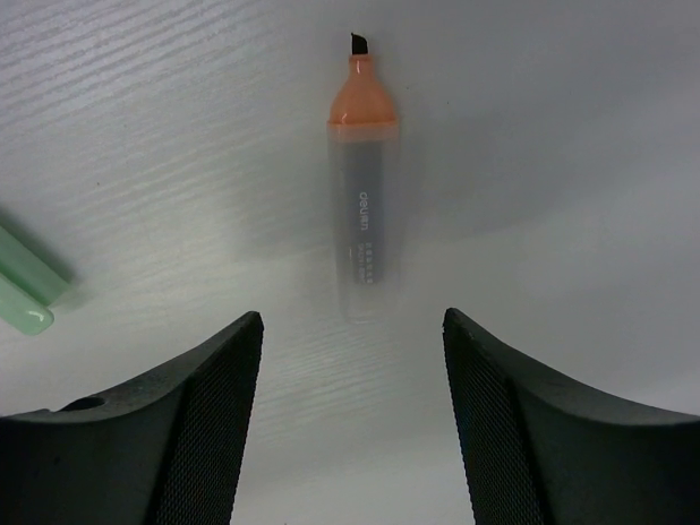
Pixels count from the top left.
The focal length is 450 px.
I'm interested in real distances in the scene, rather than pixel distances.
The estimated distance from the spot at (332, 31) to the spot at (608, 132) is 10.7 centimeters.
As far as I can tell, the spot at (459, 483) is 24.5 centimeters from the camera.
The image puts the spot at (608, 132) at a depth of 16.2 centimeters.
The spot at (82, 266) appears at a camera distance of 16.9 centimeters.
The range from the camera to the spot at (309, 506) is 24.4 centimeters.
